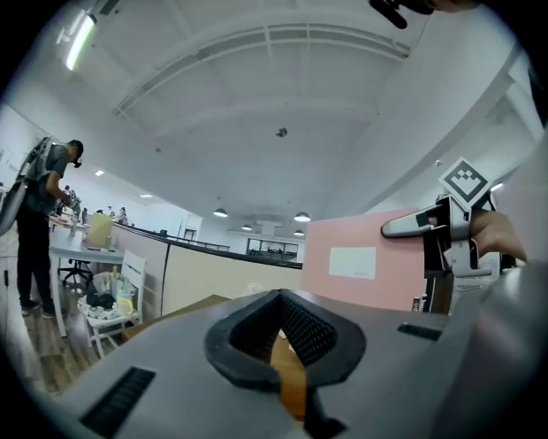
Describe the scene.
A wide-angle gripper camera looks out over a bright, open indoor room with a white ceiling and low partitions. A person stands at a white table on the left, with a white chair nearby. On the right, another gripper device with a black-and-white square marker is beside a pink, folder-like item.
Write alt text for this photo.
Fisheye view from a gripper in a bright workspace, with a person standing at a table on the left.
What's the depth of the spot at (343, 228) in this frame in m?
The z-distance from the camera to the spot at (343, 228) is 0.25 m.
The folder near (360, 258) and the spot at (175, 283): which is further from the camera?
Of the folder near (360, 258) and the spot at (175, 283), the one farther from the camera is the spot at (175, 283).
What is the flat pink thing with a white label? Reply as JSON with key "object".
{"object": "folder"}
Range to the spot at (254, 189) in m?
The spot at (254, 189) is at a depth of 5.28 m.
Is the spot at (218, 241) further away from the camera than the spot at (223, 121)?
yes
